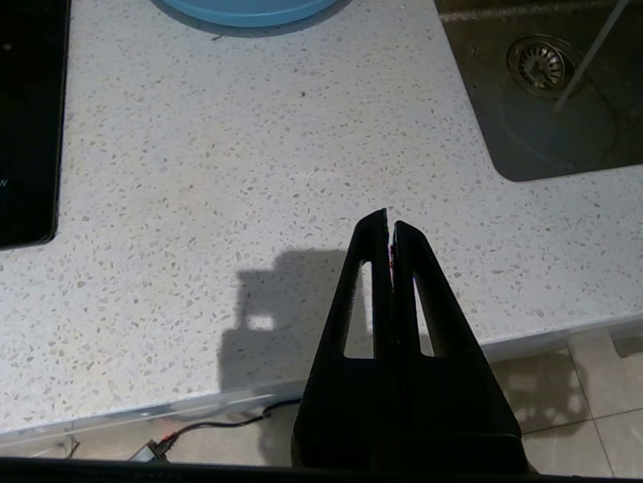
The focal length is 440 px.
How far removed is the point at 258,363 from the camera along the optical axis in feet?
0.771

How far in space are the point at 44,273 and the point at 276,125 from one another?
16.4 centimetres

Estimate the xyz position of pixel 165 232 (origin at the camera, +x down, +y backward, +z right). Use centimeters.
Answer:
(-0.5, -26.2, -9.2)

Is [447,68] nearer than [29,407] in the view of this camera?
No

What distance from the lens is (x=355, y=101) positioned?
304 mm

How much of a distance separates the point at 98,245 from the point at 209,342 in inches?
3.50

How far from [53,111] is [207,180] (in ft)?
0.370

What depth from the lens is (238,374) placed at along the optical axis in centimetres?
23.3

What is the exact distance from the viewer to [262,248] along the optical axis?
0.260 m

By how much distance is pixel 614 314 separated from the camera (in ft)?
0.820

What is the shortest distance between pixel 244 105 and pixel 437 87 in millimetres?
139

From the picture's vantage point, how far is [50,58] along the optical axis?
0.304 metres

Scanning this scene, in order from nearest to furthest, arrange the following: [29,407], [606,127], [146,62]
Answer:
[29,407], [146,62], [606,127]

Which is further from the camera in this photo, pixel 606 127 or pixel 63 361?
pixel 606 127

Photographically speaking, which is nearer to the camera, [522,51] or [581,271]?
[581,271]

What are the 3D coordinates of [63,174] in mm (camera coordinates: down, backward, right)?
(-41, -275, -159)

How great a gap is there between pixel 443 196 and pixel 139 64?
0.747 feet

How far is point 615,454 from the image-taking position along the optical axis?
0.938 metres

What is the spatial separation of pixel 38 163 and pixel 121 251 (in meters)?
0.081

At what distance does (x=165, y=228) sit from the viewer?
26.3cm

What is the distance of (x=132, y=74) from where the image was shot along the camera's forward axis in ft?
1.000

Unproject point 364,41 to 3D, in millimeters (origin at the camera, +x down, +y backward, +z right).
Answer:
(-150, -327, 32)

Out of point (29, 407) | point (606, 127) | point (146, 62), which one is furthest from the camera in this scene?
point (606, 127)
